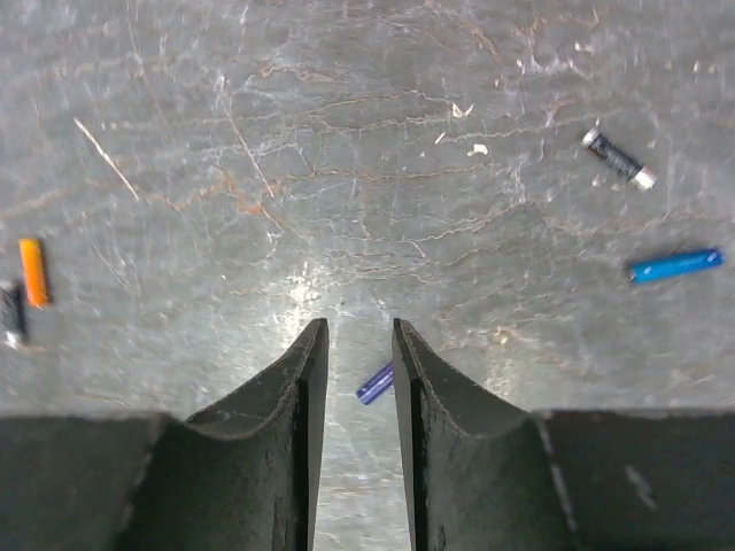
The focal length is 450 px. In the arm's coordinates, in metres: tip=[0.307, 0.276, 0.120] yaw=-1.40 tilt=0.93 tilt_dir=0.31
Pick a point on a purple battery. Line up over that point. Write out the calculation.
Purple battery: at (381, 381)
Where the gripper would land: (394, 314)
Error right in the picture: about -0.007 m
Error up in the picture: about -0.038 m
Picture right, in the arm's axes = (cos(yaw), sin(yaw)) = (cos(-1.40), sin(-1.40)) = (0.170, -0.985)
Picture up, in the arm's axes = (-sin(yaw), cos(yaw)) = (0.985, 0.170)
Move = error right * picture right + error up * picture up = -0.007 * (0.170, -0.985) + (-0.038) * (0.985, 0.170) = (-0.039, 0.000) m
Target = tip + move = (0.307, 0.276) + (-0.039, 0.000) = (0.268, 0.276) m
Length of the move = sqrt((-0.039)^2 + 0.000^2) = 0.039 m
Lined up before the move (within 0.02 m)? 0.039 >= 0.02, so no
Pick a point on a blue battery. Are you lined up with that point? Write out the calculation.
Blue battery: at (644, 272)
Where the gripper would land: (394, 314)
Error right in the picture: about 0.130 m
Error up in the picture: about 0.021 m
Picture right, in the arm's axes = (cos(yaw), sin(yaw)) = (cos(-1.40), sin(-1.40)) = (0.170, -0.985)
Picture up, in the arm's axes = (-sin(yaw), cos(yaw)) = (0.985, 0.170)
Move = error right * picture right + error up * picture up = 0.130 * (0.170, -0.985) + 0.021 * (0.985, 0.170) = (0.043, -0.124) m
Target = tip + move = (0.307, 0.276) + (0.043, -0.124) = (0.350, 0.152) m
Length of the move = sqrt(0.043^2 + (-0.124)^2) = 0.131 m
Lined up (within 0.02 m)? 0.131 >= 0.02, so no
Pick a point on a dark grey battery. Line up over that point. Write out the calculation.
Dark grey battery: at (595, 142)
Where the gripper would land: (394, 314)
Error right in the picture: about 0.108 m
Error up in the picture: about 0.090 m
Picture right, in the arm's axes = (cos(yaw), sin(yaw)) = (cos(-1.40), sin(-1.40)) = (0.170, -0.985)
Picture up, in the arm's axes = (-sin(yaw), cos(yaw)) = (0.985, 0.170)
Move = error right * picture right + error up * picture up = 0.108 * (0.170, -0.985) + 0.090 * (0.985, 0.170) = (0.107, -0.091) m
Target = tip + move = (0.307, 0.276) + (0.107, -0.091) = (0.414, 0.185) m
Length of the move = sqrt(0.107^2 + (-0.091)^2) = 0.140 m
Lined up before the move (within 0.02 m)? 0.140 >= 0.02, so no
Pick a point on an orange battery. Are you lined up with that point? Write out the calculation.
Orange battery: at (31, 253)
Where the gripper would land: (394, 314)
Error right in the picture: about -0.231 m
Error up in the picture: about 0.040 m
Picture right, in the arm's axes = (cos(yaw), sin(yaw)) = (cos(-1.40), sin(-1.40)) = (0.170, -0.985)
Picture up, in the arm's axes = (-sin(yaw), cos(yaw)) = (0.985, 0.170)
Move = error right * picture right + error up * picture up = -0.231 * (0.170, -0.985) + 0.040 * (0.985, 0.170) = (0.000, 0.234) m
Target = tip + move = (0.307, 0.276) + (0.000, 0.234) = (0.307, 0.510) m
Length of the move = sqrt(0.000^2 + 0.234^2) = 0.234 m
Lined up (within 0.02 m)? 0.234 >= 0.02, so no
